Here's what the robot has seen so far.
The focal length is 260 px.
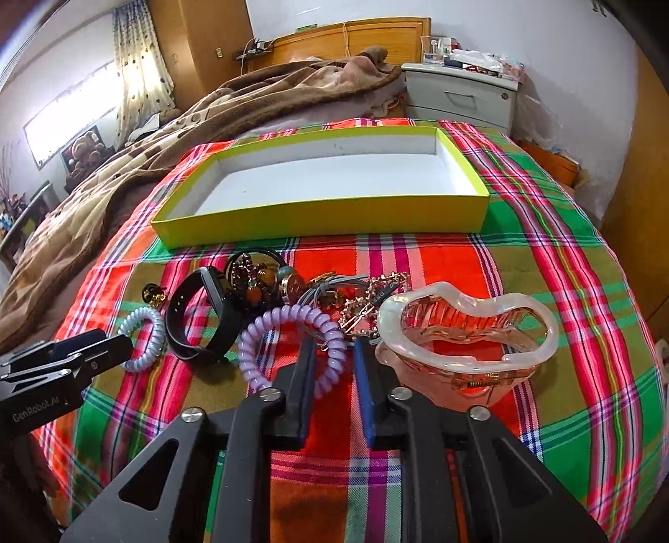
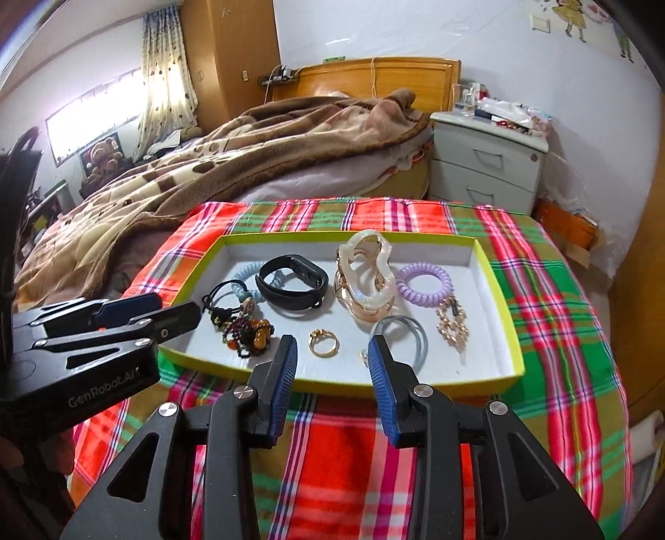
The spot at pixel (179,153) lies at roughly 95.5 cm from the camera.
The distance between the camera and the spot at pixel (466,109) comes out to 61.8 cm.
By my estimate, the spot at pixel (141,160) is 159.8 cm from the camera.
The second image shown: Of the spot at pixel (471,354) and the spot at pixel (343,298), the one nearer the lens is the spot at pixel (471,354).
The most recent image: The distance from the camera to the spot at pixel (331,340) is 19.8 cm.
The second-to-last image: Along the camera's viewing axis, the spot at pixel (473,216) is 16.1 cm out.
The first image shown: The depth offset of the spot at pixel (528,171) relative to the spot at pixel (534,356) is 14.2 cm.
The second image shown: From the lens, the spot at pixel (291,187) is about 53.7 cm away.
